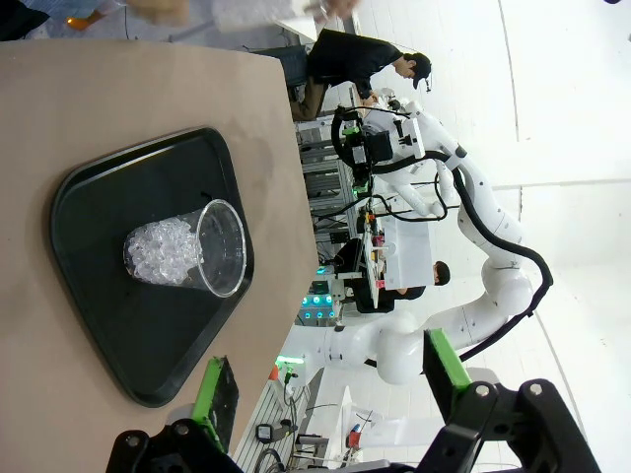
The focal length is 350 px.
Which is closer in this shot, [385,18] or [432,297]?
[385,18]

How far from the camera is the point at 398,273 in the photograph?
2701 millimetres

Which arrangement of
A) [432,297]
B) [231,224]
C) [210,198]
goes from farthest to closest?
[432,297] > [210,198] > [231,224]

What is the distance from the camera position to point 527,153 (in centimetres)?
341.0

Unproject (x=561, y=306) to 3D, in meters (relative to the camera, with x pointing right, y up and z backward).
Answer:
(2.566, -0.552, -3.214)

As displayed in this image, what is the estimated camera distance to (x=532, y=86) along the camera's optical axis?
302.8 cm

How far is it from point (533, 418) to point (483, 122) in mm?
4004

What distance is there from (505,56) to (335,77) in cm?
220.7

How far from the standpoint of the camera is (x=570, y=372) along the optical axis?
2.375 meters

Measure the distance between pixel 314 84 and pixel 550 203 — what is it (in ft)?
10.148

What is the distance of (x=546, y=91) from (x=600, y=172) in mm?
1193

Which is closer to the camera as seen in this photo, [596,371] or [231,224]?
[231,224]

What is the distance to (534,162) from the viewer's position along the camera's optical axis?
343.0cm

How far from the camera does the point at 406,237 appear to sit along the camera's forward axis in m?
2.748

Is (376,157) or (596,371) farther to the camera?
(596,371)

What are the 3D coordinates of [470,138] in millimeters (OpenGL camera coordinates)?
(1618, 1286, -3532)

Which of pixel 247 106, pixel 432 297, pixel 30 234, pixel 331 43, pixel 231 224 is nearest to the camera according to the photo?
pixel 30 234

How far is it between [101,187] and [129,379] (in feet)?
0.651

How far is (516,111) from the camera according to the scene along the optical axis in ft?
10.598

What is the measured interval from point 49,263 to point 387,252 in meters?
2.650

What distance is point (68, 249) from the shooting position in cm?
25.7

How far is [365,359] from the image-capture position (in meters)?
0.940

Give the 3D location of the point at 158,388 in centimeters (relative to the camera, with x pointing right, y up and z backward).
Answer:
(-19.1, -15.4, -36.2)
